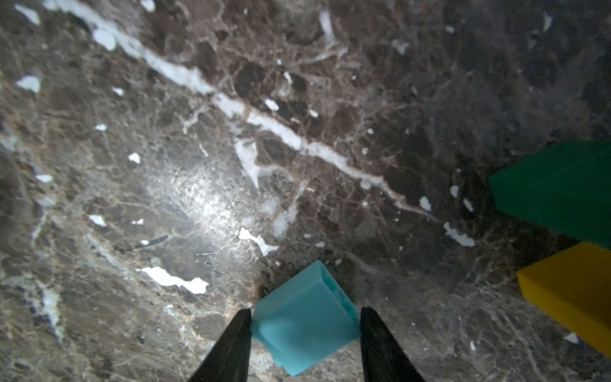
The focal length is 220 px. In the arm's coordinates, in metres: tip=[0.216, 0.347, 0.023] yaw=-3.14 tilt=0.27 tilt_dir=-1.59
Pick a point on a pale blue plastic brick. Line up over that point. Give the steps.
Pale blue plastic brick: at (312, 337)
Going straight down, the gripper lands at: (303, 318)
Offset right in the image ≈ 0.004 m
Offset up in the image ≈ -0.002 m
Image right, in the arm's axes = (cos(yaw), sin(yaw)) = (cos(-3.14), sin(-3.14)) = (-1.000, -0.002)
Image up, in the arm's axes = (-sin(yaw), cos(yaw)) = (0.002, -1.000)
Move = offset right × image right + offset up × image up = 0.004 × (-1.000, -0.002) + (-0.002) × (0.002, -1.000) = (-0.004, 0.002) m
New position = tip + move = (0.216, 0.347) + (-0.004, 0.002) = (0.212, 0.349) m
Length of the move = √((-0.004)² + 0.002²) = 0.004 m
Lined up already (within 0.02 m)? 0.004 < 0.02, so yes
